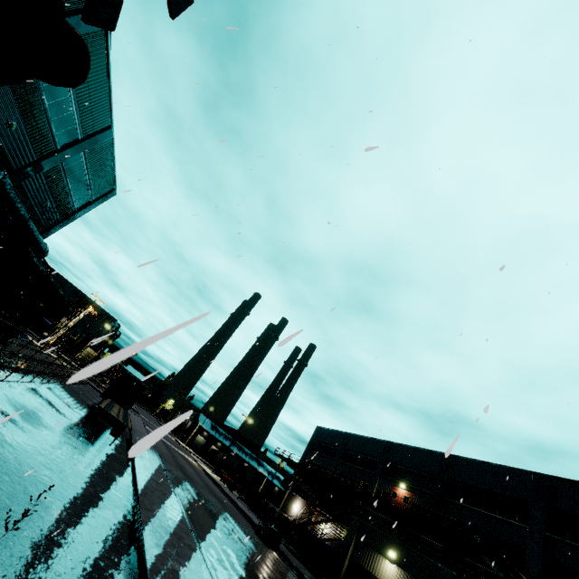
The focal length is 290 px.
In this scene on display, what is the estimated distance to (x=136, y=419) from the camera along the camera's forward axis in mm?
41438

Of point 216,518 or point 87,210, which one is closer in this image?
point 216,518

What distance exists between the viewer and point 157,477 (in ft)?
52.7

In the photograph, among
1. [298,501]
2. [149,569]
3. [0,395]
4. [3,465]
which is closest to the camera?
[149,569]

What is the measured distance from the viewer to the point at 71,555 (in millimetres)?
6078

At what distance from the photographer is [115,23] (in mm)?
2125

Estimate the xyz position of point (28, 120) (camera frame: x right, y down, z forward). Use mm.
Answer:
(-14326, -9261, 15891)

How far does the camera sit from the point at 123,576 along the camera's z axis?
6648 mm

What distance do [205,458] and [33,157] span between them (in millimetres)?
79253

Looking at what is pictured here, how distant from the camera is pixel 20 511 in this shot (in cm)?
623

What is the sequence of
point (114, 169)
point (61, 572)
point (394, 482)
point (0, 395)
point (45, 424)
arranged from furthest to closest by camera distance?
point (394, 482), point (114, 169), point (45, 424), point (0, 395), point (61, 572)

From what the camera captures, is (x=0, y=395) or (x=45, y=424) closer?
(x=0, y=395)

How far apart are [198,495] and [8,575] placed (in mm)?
20561

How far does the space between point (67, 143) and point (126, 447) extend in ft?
70.1

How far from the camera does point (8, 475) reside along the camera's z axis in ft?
23.5

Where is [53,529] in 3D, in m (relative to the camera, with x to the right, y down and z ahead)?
(-5.26, 5.36, 6.46)

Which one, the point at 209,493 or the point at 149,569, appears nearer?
the point at 149,569

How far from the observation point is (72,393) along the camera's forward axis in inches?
1017

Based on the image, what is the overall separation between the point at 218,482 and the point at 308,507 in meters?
12.6

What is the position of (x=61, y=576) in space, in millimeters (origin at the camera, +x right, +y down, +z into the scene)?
(-4212, 5318, 5359)

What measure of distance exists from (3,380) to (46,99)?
48.7ft

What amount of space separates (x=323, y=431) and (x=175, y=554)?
4393 cm

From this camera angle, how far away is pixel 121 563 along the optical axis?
23.3 feet
